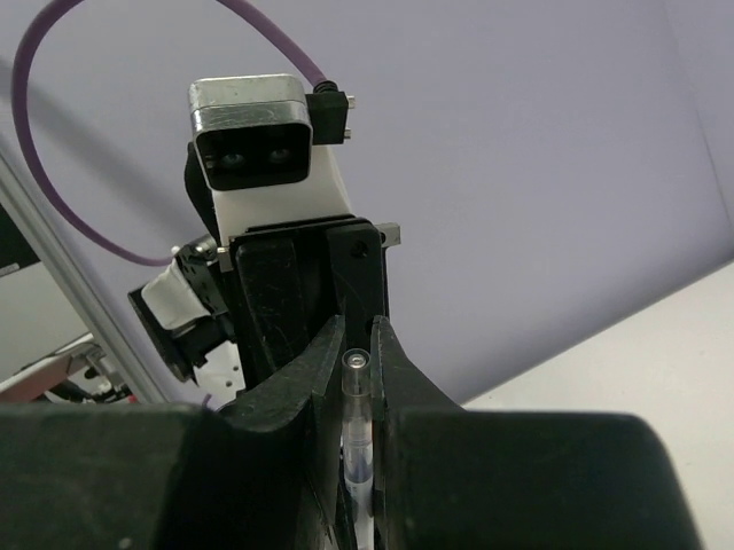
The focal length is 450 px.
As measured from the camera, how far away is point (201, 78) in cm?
63.9

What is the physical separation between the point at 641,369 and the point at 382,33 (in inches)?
23.72

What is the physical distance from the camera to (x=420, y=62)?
679 millimetres

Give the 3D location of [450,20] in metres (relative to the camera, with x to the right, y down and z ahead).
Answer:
(0.110, -0.380, 0.674)

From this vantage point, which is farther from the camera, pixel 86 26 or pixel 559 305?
pixel 559 305

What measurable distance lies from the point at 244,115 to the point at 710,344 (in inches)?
26.32

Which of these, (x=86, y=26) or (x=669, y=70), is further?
(x=669, y=70)

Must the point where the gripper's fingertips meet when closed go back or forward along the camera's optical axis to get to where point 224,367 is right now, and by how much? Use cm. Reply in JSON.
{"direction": "forward", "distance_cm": 34.4}

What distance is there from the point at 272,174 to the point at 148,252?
1.889ft

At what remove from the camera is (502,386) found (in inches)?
28.45

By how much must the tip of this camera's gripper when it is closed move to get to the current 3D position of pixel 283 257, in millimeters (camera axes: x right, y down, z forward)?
(-30, -25, 25)

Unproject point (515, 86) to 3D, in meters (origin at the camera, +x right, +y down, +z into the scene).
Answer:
(0.219, -0.294, 0.709)

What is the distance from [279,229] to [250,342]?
48 mm

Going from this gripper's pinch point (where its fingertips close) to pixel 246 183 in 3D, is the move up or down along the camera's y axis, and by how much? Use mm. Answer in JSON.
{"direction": "up", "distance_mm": 55}

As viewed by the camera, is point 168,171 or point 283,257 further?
point 168,171

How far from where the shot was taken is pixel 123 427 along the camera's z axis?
0.03 metres

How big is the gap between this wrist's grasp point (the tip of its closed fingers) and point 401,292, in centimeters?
59.7

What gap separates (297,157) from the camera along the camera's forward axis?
17.7cm

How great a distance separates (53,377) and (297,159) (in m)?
0.97

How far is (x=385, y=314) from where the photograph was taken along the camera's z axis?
0.619ft

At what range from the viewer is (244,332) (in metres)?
0.19

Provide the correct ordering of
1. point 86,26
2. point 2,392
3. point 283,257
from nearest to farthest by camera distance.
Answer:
point 283,257 → point 86,26 → point 2,392

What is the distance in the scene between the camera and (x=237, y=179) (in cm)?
18.0

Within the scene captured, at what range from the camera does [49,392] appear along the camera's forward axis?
115.8cm

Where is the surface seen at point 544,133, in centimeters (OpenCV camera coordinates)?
(27.2, -22.5, 73.0)

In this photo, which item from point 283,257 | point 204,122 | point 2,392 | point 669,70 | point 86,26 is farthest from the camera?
point 2,392
